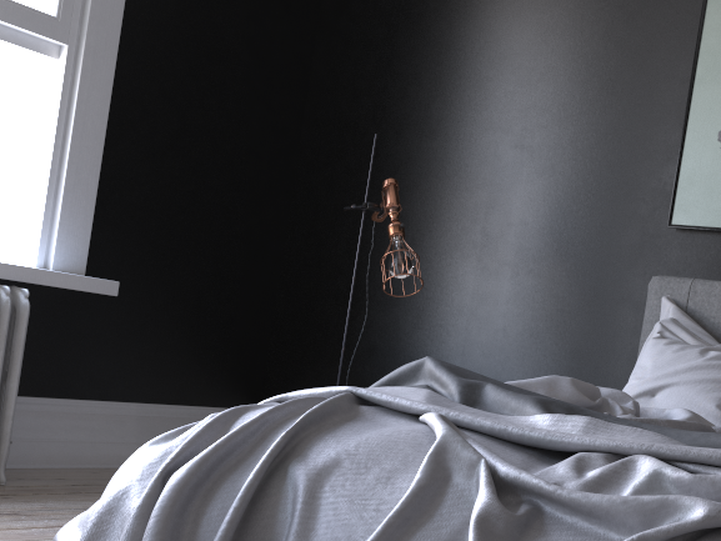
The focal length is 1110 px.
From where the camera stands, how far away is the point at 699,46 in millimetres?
4856

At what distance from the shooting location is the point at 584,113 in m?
5.24

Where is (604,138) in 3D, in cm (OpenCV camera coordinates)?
(113, -61, 515)

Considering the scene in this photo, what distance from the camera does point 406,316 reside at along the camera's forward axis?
18.8ft

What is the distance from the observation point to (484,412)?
272 centimetres

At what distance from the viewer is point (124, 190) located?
5480 millimetres

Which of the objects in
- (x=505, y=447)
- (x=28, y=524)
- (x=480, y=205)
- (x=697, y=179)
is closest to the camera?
(x=505, y=447)

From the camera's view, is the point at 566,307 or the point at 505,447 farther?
the point at 566,307

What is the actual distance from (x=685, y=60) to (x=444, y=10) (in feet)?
4.64

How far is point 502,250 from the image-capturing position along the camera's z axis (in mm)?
5411

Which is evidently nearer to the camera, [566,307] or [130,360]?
[566,307]

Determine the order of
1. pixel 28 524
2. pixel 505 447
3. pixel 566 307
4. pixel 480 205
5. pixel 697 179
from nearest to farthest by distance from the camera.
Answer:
1. pixel 505 447
2. pixel 28 524
3. pixel 697 179
4. pixel 566 307
5. pixel 480 205

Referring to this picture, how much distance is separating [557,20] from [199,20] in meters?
1.79

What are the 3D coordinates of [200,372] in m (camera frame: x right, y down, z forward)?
(-0.85, 0.55, 5.94)

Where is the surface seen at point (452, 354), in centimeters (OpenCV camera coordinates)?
(46, 42, 551)

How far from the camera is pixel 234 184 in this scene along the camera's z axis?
6.02m

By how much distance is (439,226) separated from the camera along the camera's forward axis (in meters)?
5.68

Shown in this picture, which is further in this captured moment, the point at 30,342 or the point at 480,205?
the point at 480,205

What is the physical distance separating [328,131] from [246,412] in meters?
3.66

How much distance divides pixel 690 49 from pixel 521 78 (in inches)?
34.2

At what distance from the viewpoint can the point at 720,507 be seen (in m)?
1.87

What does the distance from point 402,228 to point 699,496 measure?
2936 mm

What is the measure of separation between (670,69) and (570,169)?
0.63 m
